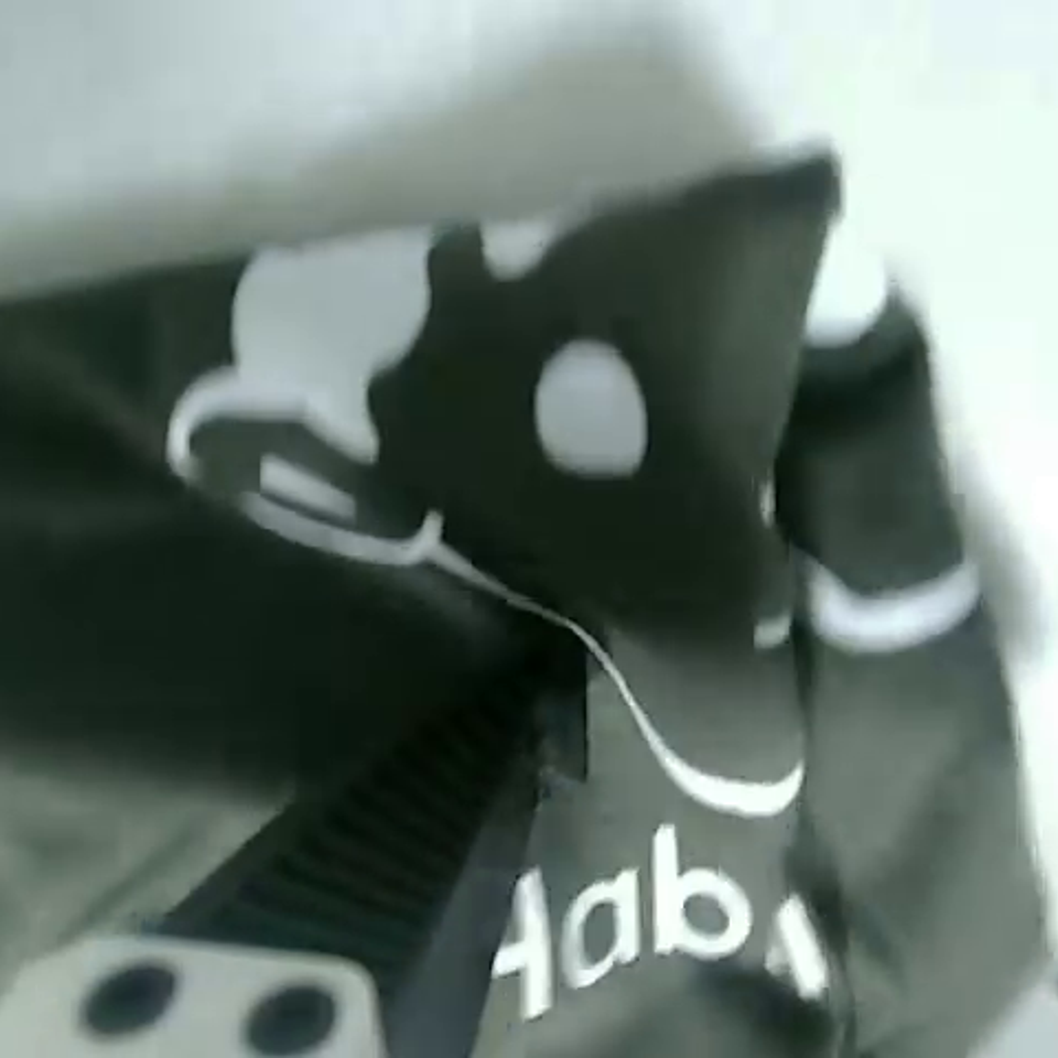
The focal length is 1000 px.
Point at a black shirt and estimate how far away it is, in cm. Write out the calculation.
Location: (633, 463)
Edge pixels: (23, 751), (978, 592)
Apparent span = sqrt((978 - 23)^2 + (751 - 592)^2) = 968 px
Physical span ≈ 11.0 cm
Distance = focal length * physical span / apparent span = 1000 * 11.0 / 968 = 11.4 cm
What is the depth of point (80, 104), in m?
0.111
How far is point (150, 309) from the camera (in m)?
0.102
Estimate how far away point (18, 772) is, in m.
0.115
